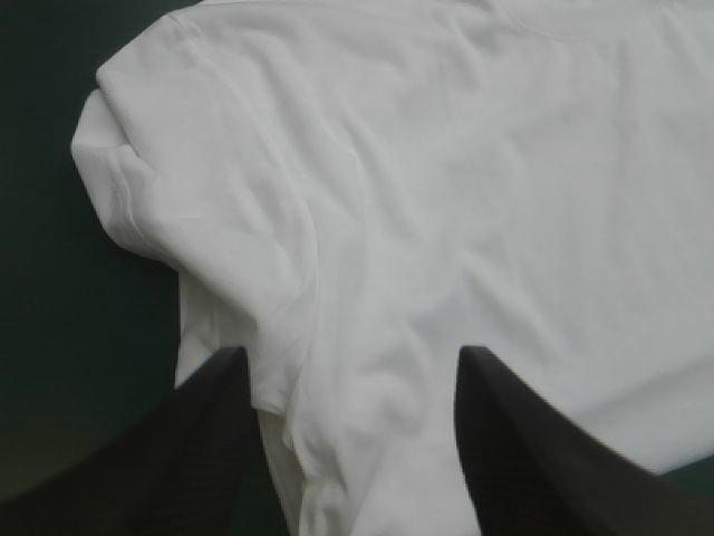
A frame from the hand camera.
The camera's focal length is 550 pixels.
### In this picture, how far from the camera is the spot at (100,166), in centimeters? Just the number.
25.9

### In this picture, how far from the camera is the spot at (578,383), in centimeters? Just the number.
27.5

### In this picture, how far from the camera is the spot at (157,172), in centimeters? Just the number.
25.7

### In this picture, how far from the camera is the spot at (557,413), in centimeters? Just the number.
9.0

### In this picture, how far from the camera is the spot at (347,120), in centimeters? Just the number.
29.2

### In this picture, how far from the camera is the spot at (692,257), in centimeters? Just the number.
30.0

